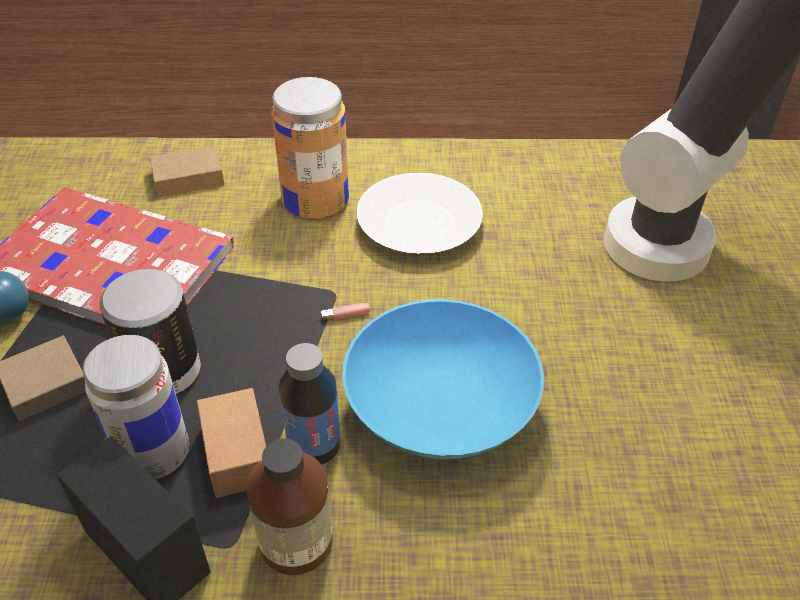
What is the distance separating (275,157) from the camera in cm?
110.0

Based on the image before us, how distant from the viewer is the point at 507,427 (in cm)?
77.5

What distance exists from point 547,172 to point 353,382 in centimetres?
44.1

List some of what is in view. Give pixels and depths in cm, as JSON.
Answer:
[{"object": "box", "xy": [231, 439], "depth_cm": 74.0}]

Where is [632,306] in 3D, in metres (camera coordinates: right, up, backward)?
(0.251, -0.007, -0.914)

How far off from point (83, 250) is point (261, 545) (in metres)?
0.44

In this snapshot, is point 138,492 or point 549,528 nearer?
point 138,492

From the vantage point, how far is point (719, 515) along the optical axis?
73.7cm

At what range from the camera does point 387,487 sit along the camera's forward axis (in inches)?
29.70

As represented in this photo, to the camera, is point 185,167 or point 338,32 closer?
point 185,167

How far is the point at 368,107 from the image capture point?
2.54 m

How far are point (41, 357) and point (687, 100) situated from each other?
2.218 ft

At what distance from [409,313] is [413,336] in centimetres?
2.4

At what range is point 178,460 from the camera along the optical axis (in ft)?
2.48

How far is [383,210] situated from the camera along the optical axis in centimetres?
101.5

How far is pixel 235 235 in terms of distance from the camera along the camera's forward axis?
0.99 metres

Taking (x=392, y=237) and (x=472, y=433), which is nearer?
(x=472, y=433)

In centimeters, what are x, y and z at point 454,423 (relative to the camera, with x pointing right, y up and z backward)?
(5.1, -11.7, -79.9)
